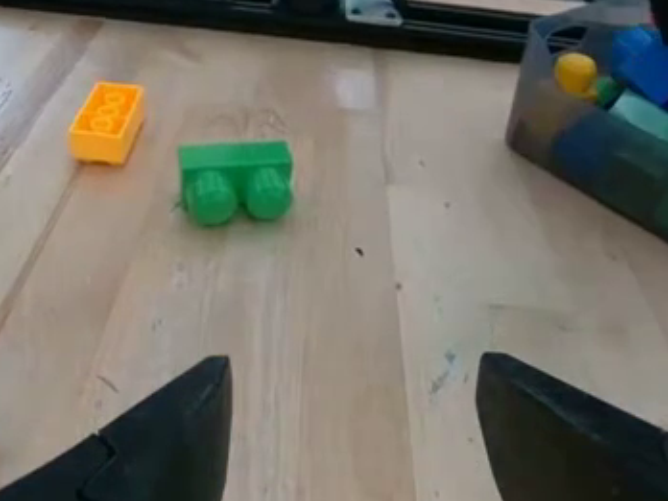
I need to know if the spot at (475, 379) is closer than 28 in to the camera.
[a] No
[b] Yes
[b] Yes
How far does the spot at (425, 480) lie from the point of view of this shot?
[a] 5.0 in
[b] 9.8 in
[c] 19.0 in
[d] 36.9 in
[b] 9.8 in
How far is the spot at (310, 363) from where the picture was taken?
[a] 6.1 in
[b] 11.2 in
[b] 11.2 in
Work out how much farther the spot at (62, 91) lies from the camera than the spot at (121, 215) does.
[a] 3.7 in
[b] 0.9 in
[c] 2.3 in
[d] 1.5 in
[a] 3.7 in
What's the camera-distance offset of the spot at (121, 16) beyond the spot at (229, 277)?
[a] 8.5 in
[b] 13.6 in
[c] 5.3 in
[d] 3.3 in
[a] 8.5 in
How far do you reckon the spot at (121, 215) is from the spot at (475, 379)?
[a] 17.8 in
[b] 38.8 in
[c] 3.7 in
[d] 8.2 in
[d] 8.2 in
